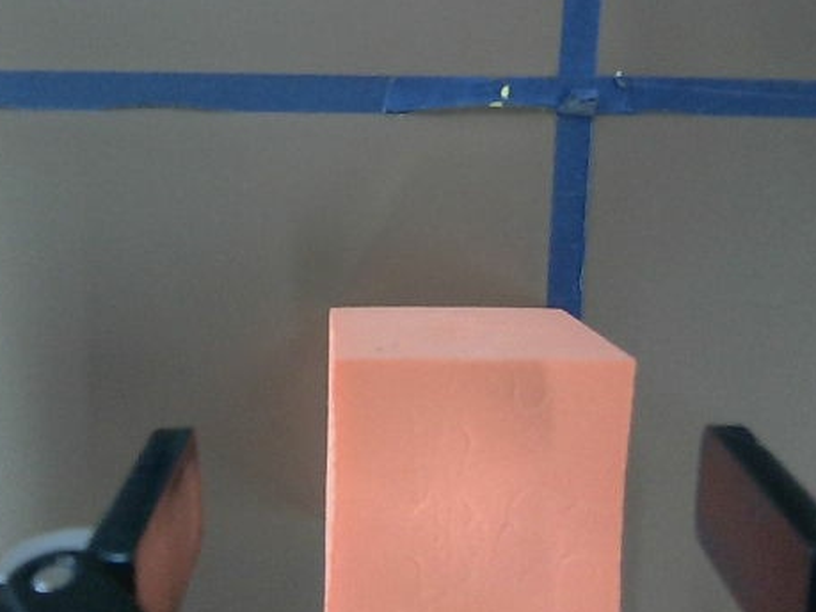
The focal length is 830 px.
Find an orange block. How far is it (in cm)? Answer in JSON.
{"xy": [480, 418], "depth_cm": 16.6}
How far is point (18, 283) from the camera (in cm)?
21.8
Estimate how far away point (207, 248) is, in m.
0.219
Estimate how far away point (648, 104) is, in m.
0.220
